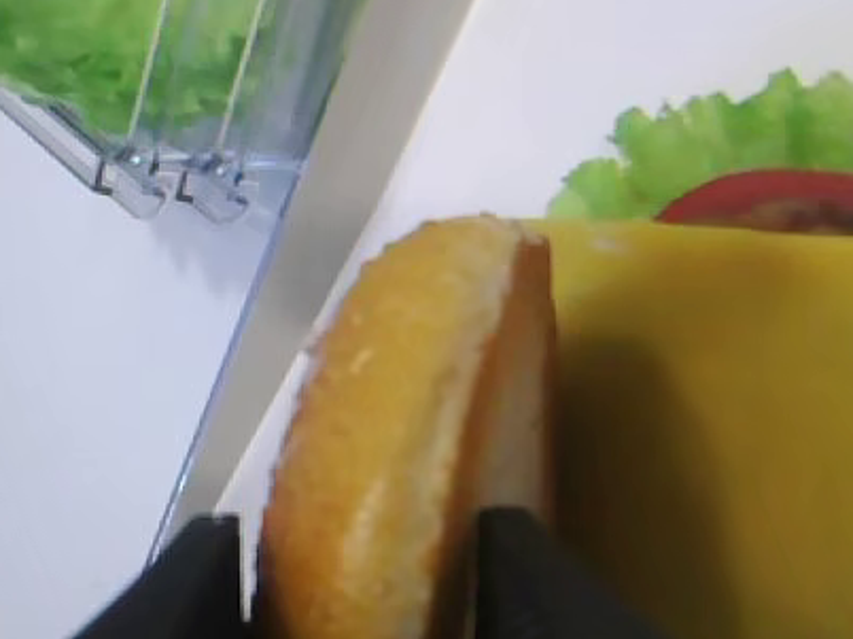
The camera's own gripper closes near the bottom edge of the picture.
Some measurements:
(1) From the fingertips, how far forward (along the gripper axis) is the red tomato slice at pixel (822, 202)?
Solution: 2.2 inches
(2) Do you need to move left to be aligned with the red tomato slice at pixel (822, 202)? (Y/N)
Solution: N
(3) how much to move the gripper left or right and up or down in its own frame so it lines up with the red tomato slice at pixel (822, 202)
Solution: 2.8 inches right, 1.5 inches up
